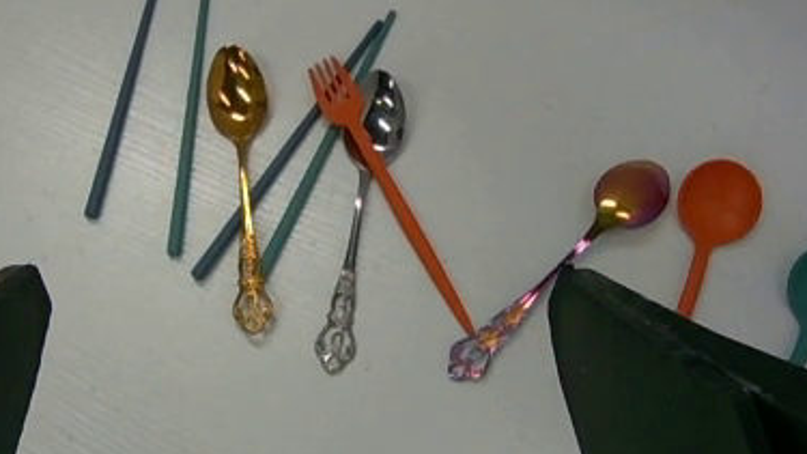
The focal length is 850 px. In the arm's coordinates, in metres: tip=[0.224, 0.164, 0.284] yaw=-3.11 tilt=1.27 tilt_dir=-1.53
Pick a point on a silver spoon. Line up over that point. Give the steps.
Silver spoon: at (381, 121)
Spot straight below the gripper: (326, 449)
Gap right in the image ≈ 0.033 m
Gap up in the image ≈ 0.168 m
Image right, in the arm's axes = (cos(yaw), sin(yaw)) = (cos(-3.11), sin(-3.11)) = (-1.000, -0.032)
Image up, in the arm's axes = (-sin(yaw), cos(yaw)) = (0.032, -1.000)
Move = gap right × image right + gap up × image up = 0.033 × (-1.000, -0.032) + 0.168 × (0.032, -1.000) = (-0.028, -0.169) m
New position = tip + move = (0.224, 0.164) + (-0.028, -0.169) = (0.196, -0.005) m
Distance to move = √((-0.028)² + (-0.169)²) = 0.171 m
Lined up already (within 0.02 m)? 0.171 ≥ 0.02, so no
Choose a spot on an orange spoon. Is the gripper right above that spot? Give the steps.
Orange spoon: at (721, 192)
Spot straight below the gripper: (326, 449)
Gap right in the image ≈ 0.206 m
Gap up in the image ≈ 0.123 m
Image right, in the arm's axes = (cos(yaw), sin(yaw)) = (cos(-3.11), sin(-3.11)) = (-1.000, -0.032)
Image up, in the arm's axes = (-sin(yaw), cos(yaw)) = (0.032, -1.000)
Move = gap right × image right + gap up × image up = 0.206 × (-1.000, -0.032) + 0.123 × (0.032, -1.000) = (-0.202, -0.130) m
New position = tip + move = (0.224, 0.164) + (-0.202, -0.130) = (0.022, 0.034) m
Distance to move = √((-0.202)² + (-0.130)²) = 0.240 m
Lined up (within 0.02 m)? 0.240 ≥ 0.02, so no
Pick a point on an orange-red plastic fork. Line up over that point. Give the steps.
Orange-red plastic fork: at (334, 89)
Spot straight below the gripper: (326, 449)
Gap right in the image ≈ 0.008 m
Gap up in the image ≈ 0.192 m
Image right, in the arm's axes = (cos(yaw), sin(yaw)) = (cos(-3.11), sin(-3.11)) = (-1.000, -0.032)
Image up, in the arm's axes = (-sin(yaw), cos(yaw)) = (0.032, -1.000)
Move = gap right × image right + gap up × image up = 0.008 × (-1.000, -0.032) + 0.192 × (0.032, -1.000) = (-0.002, -0.192) m
New position = tip + move = (0.224, 0.164) + (-0.002, -0.192) = (0.222, -0.028) m
Distance to move = √((-0.002)² + (-0.192)²) = 0.192 m
Lined up already (within 0.02 m)? 0.192 ≥ 0.02, so no
